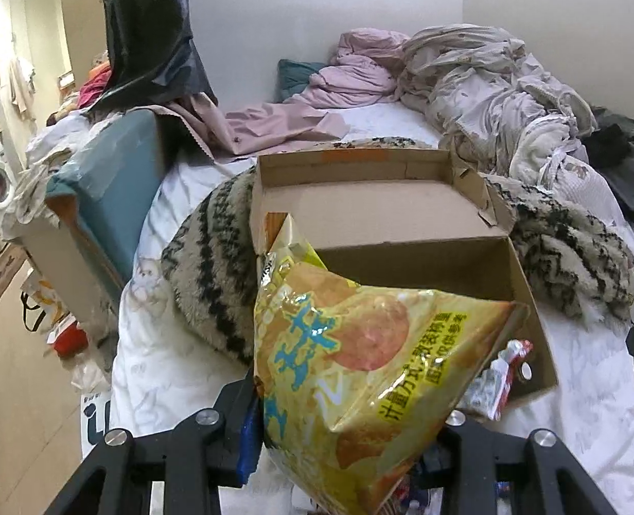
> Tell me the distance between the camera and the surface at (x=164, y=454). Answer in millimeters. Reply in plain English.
That's 63 millimetres.
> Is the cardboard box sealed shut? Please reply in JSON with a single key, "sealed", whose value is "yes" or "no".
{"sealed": "no"}
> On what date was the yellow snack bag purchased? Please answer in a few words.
Cannot be determined from the photo.
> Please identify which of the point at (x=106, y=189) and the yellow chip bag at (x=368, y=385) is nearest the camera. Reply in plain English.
The yellow chip bag sits closer.
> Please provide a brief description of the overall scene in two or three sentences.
The photo shows a cluttered bed with white bedding, rumpled fabrics and a fluffy black-and-cream blanket. A black gripper in the foreground holds a yellow snack bag in front of an open cardboard box. More cloth and assorted items are visible to the left of the bed.
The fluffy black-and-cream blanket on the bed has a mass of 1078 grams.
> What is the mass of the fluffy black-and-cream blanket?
The mass of the blanket is 1078 grams.
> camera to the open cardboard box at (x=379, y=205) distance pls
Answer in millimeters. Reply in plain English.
I'd estimate 375 millimetres.
